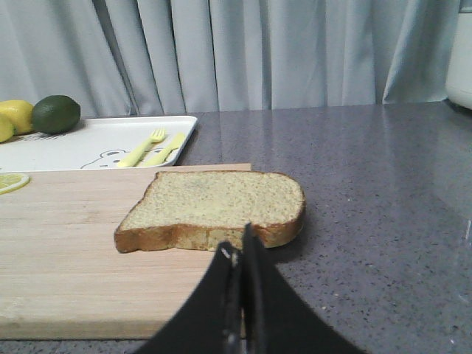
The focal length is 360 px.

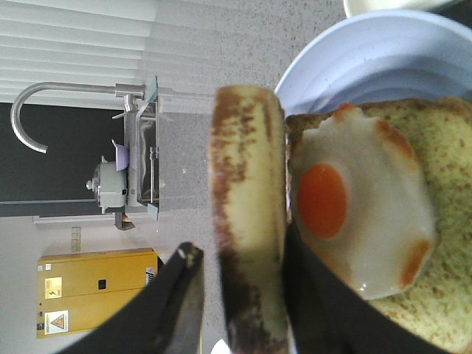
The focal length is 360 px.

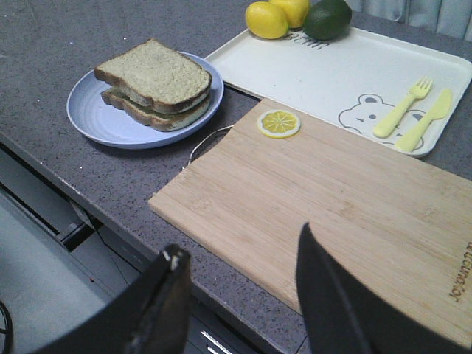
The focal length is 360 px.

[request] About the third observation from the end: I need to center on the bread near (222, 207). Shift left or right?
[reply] Left
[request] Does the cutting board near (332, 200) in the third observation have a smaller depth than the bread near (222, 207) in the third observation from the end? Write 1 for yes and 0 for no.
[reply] 0
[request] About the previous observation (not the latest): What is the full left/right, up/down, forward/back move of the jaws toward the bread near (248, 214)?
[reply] Right 0.001 m, up 0.023 m, back 0.007 m
